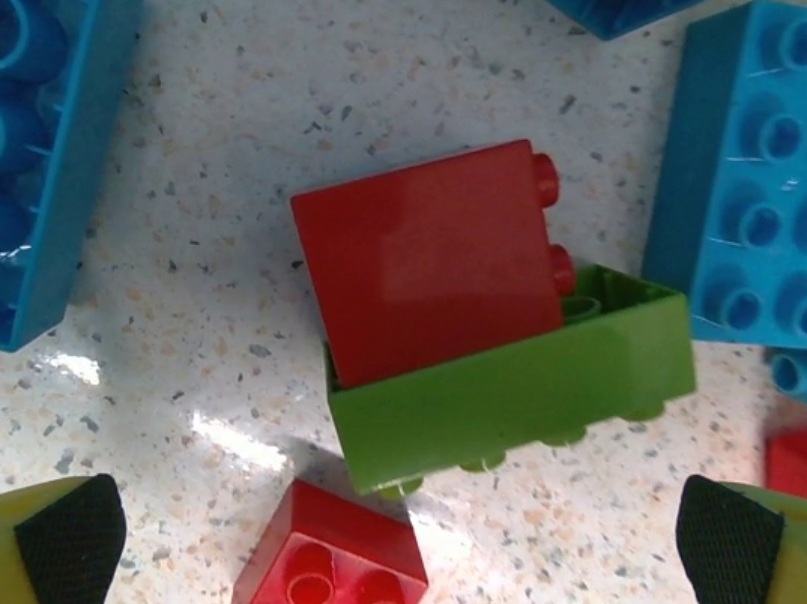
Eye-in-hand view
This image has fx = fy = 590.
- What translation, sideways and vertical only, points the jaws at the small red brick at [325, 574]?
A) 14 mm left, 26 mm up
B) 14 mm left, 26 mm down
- B
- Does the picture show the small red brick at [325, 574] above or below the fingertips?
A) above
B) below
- B
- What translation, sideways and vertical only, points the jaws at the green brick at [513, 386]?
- 19 mm right, 15 mm up
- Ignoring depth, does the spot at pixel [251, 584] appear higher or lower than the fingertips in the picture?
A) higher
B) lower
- B
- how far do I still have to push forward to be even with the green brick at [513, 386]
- 13 mm
